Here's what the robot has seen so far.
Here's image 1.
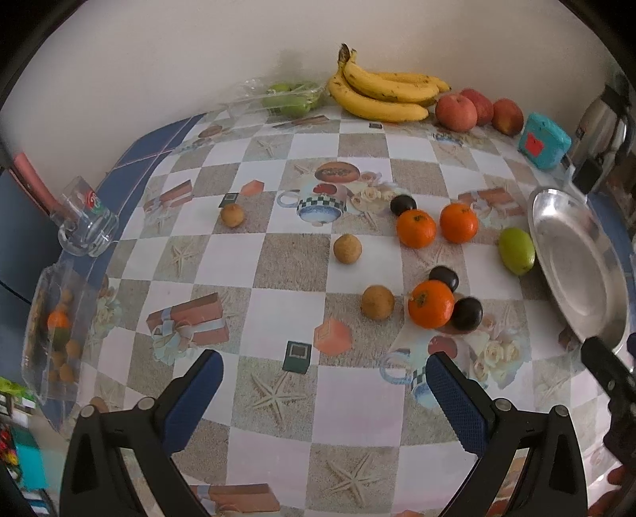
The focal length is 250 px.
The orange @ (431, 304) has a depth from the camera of 0.16 m.
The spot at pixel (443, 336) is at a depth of 0.18 m.
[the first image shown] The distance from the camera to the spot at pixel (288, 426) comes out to 0.16 m.
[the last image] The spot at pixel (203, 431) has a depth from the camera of 0.16 m.
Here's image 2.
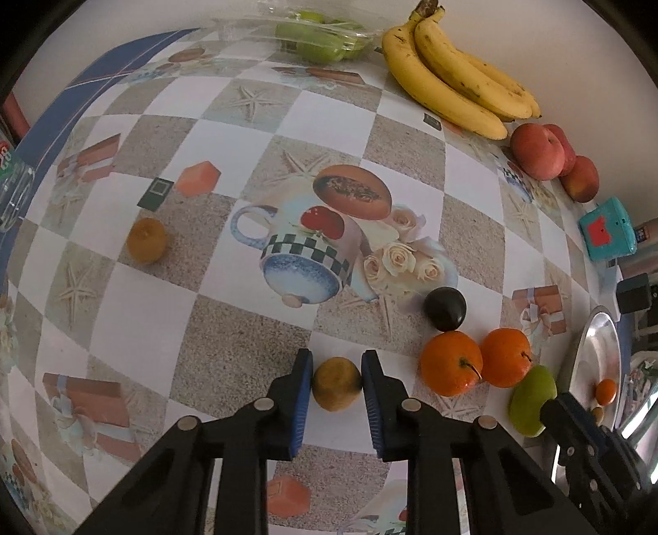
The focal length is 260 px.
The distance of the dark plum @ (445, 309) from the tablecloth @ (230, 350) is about 0.12 m.
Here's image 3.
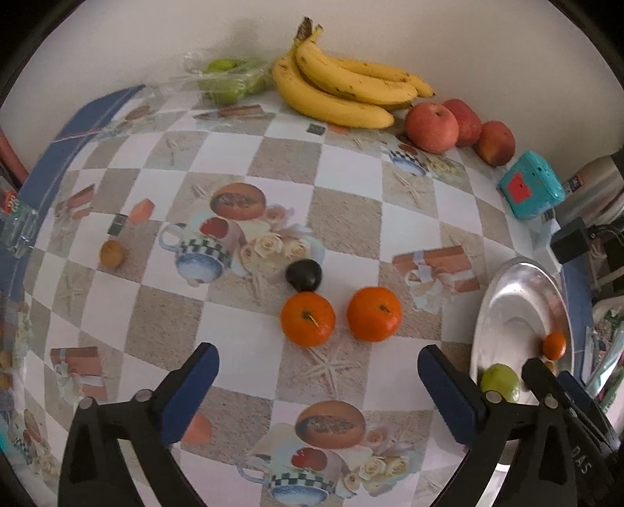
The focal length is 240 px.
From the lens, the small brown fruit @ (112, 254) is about 0.15 m away.
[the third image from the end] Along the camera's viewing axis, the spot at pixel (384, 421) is 0.16 m out.
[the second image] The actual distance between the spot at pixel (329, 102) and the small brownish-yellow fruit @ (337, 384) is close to 0.21 m.
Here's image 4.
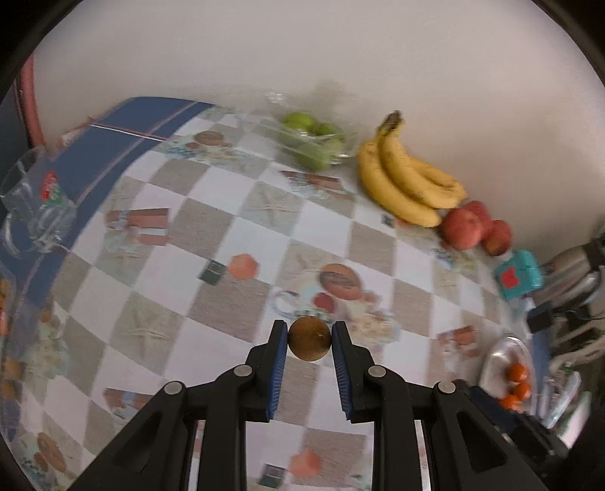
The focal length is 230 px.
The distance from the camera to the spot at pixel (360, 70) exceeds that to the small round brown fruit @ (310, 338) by 0.17 m.
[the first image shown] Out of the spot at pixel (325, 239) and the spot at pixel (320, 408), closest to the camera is the spot at pixel (320, 408).
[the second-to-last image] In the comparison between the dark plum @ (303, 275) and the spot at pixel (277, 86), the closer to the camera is the dark plum @ (303, 275).
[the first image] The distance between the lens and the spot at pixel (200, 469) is 0.14 m.
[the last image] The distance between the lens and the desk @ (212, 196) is 0.25 m.
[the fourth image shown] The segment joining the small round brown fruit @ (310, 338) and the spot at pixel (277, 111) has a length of 0.39 m.
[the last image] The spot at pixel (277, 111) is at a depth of 0.34 m.
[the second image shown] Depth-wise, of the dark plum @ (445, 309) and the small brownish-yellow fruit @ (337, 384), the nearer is the small brownish-yellow fruit.
